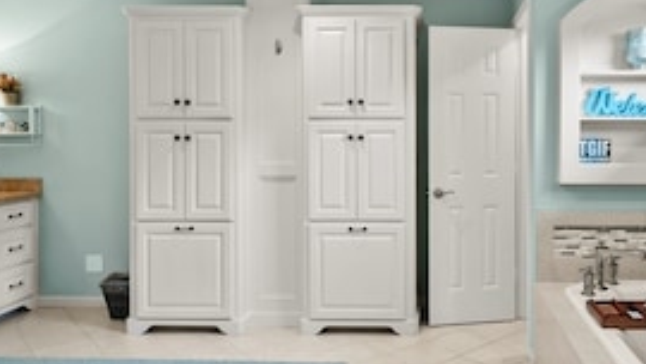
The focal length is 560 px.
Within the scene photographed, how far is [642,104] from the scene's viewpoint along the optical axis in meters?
2.74

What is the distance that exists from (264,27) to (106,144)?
166 cm

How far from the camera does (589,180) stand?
9.29 feet

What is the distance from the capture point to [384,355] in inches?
135

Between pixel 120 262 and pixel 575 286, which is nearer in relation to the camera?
pixel 575 286

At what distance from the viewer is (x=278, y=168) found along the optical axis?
4073 millimetres

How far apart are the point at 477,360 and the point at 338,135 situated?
1.65 metres

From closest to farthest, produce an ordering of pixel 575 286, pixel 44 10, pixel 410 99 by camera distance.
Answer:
pixel 575 286 → pixel 410 99 → pixel 44 10

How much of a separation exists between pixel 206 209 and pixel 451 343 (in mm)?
1847

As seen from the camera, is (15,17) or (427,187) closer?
(427,187)

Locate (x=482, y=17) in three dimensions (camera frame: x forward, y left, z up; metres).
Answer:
(4.05, -1.23, 1.26)

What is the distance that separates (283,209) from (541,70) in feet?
6.70

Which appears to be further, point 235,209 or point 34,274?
point 34,274

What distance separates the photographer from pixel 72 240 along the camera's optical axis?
4.90 meters

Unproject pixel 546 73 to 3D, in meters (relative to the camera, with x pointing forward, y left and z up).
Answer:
(2.90, -1.26, 0.61)

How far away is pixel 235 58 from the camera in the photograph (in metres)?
3.90

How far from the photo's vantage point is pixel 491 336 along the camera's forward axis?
3560 millimetres

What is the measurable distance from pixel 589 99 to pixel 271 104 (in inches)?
84.8

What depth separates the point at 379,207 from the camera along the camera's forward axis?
12.3 ft

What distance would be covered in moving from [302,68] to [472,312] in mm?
2005

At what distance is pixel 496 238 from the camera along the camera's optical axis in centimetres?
373

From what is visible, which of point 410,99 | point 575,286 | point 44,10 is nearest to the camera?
point 575,286

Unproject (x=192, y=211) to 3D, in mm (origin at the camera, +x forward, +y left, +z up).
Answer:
(4081, 805, -181)
